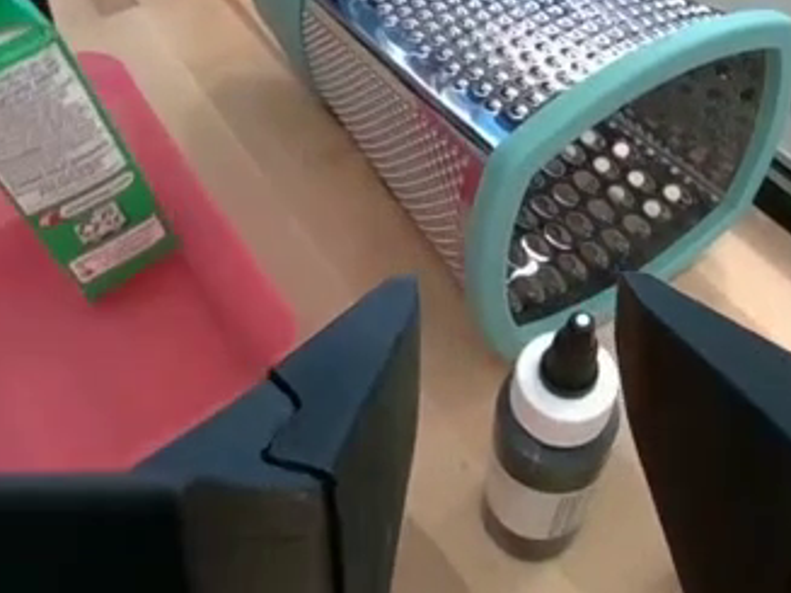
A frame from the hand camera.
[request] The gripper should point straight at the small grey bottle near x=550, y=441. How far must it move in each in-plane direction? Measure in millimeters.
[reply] 13 to the right and 80 down
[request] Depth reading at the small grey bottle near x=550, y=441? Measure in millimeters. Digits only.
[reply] 205
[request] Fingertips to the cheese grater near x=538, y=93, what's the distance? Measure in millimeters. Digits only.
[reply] 152
